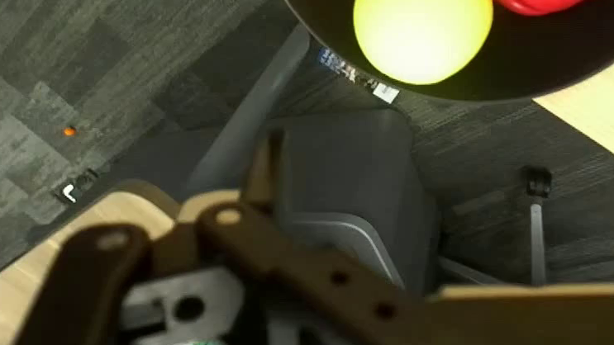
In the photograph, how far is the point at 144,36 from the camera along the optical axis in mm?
1450

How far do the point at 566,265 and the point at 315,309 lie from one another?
1.472m

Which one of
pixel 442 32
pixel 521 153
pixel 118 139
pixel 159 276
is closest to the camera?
pixel 159 276

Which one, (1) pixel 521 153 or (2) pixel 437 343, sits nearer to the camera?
(2) pixel 437 343

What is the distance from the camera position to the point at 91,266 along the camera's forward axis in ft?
0.332

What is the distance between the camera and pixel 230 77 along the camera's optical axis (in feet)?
4.681

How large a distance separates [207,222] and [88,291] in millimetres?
23

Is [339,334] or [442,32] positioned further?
[442,32]

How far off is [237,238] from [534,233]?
1.308m

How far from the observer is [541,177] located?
4.204 feet

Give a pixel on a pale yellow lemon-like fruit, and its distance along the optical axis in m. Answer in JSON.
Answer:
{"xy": [422, 14], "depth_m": 0.253}

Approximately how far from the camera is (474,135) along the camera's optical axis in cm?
129.2

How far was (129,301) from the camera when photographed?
10.1 cm

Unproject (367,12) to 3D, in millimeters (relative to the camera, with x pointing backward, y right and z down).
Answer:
(-265, 27, -71)

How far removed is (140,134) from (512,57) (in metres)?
1.488

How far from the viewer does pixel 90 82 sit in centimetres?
161.4

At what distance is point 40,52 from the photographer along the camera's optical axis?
5.308 feet

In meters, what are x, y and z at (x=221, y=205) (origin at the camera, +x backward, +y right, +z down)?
(-0.116, -0.016, 0.006)
